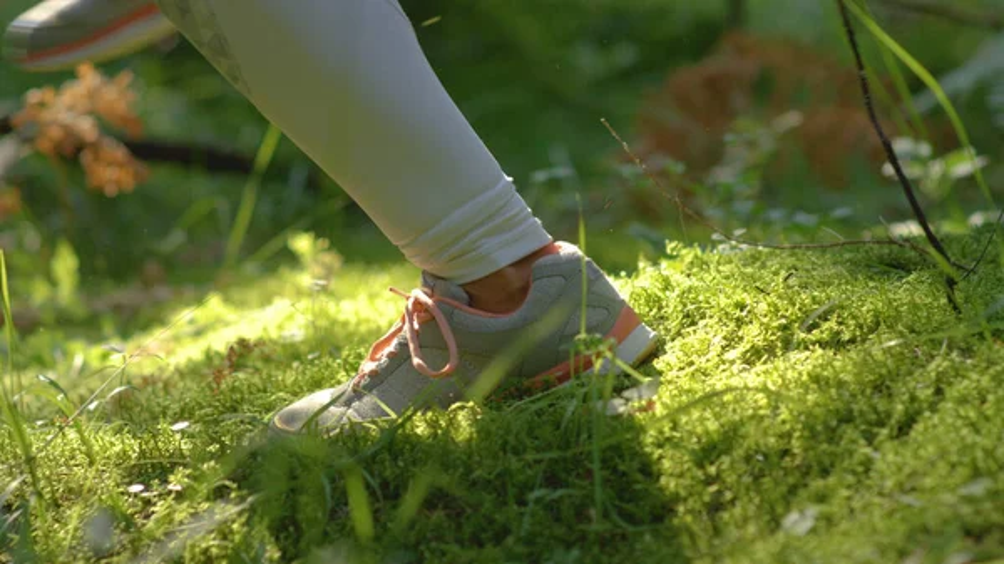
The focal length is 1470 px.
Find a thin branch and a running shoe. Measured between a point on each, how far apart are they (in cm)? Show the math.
Thin branch: pixel (747, 241), depth ≈ 95.8 cm
Running shoe: pixel (479, 347), depth ≈ 91.1 cm
Offset in the image plane ≈ 18.6 cm
Depth offset = 95.8 - 91.1 = 4.7 cm
Total distance = √(offset in the image plane² + depth offset²) = √(18.6² + 4.7²) = 19.2 cm
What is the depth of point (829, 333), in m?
0.89
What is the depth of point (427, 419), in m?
0.88
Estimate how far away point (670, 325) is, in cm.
96.5
